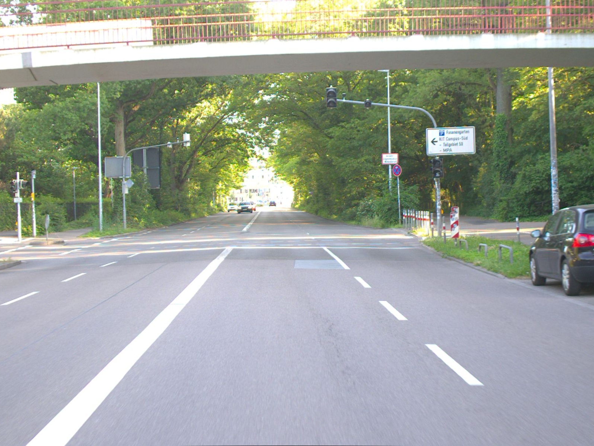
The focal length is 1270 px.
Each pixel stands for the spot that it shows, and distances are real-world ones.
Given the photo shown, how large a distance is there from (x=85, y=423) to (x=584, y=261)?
13.7 meters

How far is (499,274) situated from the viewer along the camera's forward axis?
27.0m

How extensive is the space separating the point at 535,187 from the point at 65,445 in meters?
59.2

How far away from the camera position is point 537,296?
2127cm

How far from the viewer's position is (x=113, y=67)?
34381 mm

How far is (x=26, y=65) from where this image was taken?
33.8 meters

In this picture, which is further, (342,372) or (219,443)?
(342,372)

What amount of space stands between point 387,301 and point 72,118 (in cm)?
5630

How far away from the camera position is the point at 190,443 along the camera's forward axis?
797 centimetres

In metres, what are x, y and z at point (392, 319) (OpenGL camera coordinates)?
(1.25, -1.25, -16.67)

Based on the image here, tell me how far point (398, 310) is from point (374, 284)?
209 inches

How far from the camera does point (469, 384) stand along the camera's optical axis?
35.4 feet

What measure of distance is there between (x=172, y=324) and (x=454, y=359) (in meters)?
4.36

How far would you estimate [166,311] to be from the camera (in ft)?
57.4

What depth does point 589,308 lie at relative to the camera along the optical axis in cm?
1872

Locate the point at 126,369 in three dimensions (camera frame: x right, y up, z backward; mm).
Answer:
(-1547, -1312, -11496)

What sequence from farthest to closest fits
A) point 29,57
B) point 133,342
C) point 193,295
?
point 29,57
point 193,295
point 133,342

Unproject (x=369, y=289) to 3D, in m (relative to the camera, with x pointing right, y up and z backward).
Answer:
(1.24, -1.14, -21.83)

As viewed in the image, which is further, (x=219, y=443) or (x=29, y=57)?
(x=29, y=57)

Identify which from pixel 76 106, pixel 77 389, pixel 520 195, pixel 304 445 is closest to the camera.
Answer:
pixel 304 445

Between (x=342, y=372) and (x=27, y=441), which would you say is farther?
(x=342, y=372)

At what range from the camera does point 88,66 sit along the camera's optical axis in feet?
112

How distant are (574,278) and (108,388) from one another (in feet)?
41.7
